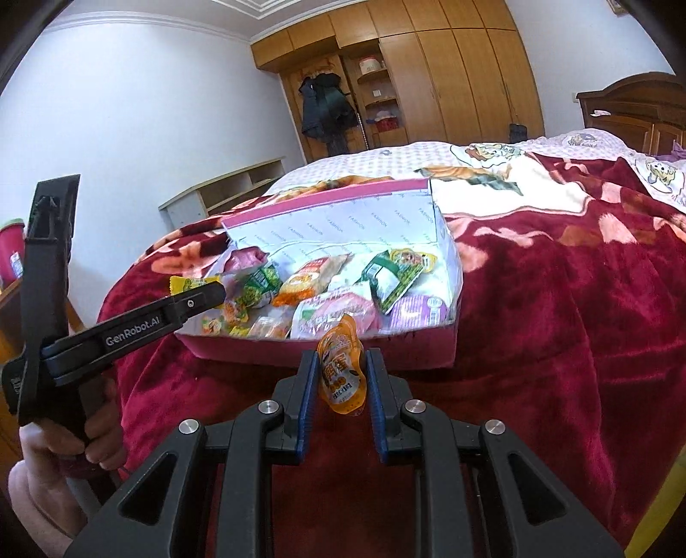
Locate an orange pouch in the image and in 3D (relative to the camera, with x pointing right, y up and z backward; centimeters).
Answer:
(341, 374), at (-0.1, -3.6, -10.6)

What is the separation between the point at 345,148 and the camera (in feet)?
10.08

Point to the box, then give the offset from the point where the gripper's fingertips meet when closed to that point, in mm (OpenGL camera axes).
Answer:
(418, 347), offset (49, -4, -41)

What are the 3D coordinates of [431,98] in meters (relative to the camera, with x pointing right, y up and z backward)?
(0.911, 1.960, -2.097)

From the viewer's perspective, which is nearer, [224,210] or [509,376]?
[509,376]

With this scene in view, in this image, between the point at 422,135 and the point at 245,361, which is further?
the point at 422,135

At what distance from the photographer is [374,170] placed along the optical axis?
864mm

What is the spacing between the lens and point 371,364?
101 mm

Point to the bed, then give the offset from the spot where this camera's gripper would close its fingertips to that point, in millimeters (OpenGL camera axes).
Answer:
[557, 309], offset (167, 20, -28)

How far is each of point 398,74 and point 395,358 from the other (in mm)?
2970

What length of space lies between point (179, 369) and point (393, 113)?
3.26 m

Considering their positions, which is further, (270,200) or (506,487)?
(270,200)

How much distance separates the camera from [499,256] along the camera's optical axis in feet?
0.76

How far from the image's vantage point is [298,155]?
10.373ft

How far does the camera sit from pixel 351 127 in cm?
289.3

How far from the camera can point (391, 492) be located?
125 millimetres

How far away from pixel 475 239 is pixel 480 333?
13.1cm

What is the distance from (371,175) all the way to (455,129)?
2.17 metres

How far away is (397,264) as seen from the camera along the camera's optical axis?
23.7 centimetres

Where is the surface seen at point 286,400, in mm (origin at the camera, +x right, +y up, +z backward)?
(-20, -38, -83)
